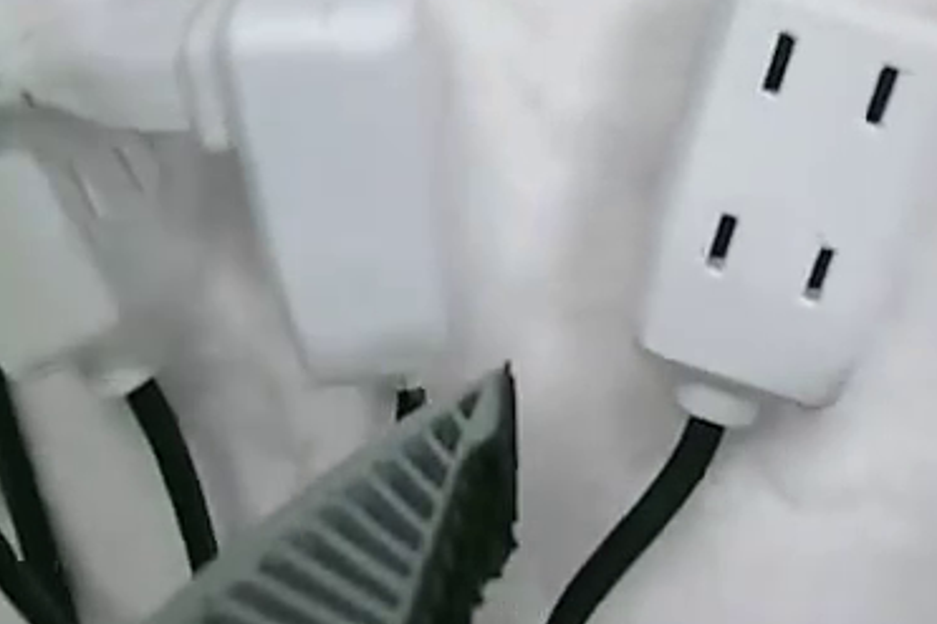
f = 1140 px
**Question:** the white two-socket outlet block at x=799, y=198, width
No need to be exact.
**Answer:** 3 cm

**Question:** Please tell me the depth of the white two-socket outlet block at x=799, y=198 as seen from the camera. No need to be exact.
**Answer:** 14 cm

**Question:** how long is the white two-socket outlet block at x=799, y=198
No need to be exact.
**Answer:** 5 cm

